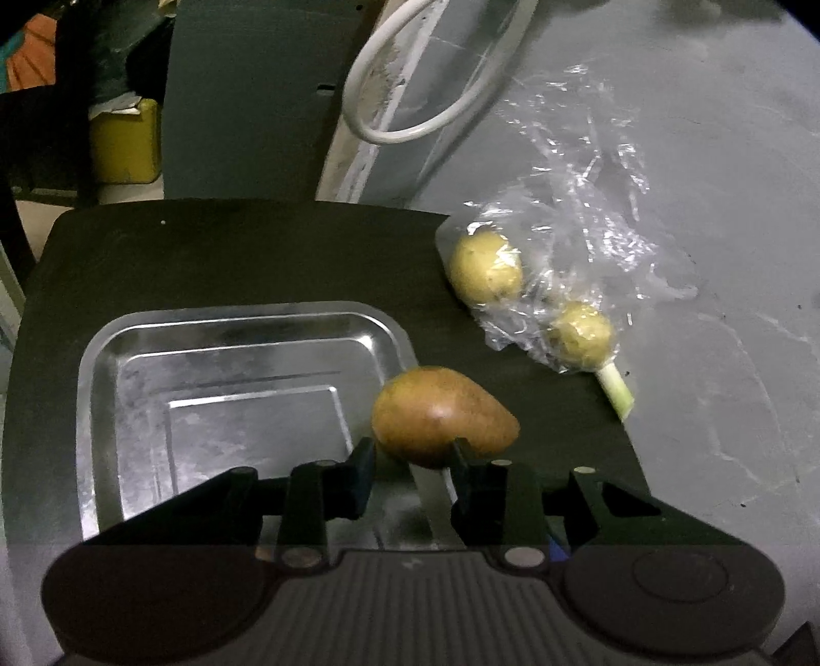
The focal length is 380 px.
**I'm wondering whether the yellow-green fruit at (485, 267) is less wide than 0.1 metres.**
Yes

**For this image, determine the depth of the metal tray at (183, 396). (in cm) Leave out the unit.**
18.2

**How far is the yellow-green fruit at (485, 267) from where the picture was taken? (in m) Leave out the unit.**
0.272

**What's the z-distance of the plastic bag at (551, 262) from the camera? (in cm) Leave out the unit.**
26.3

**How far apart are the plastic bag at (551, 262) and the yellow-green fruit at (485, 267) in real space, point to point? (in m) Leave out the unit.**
0.050

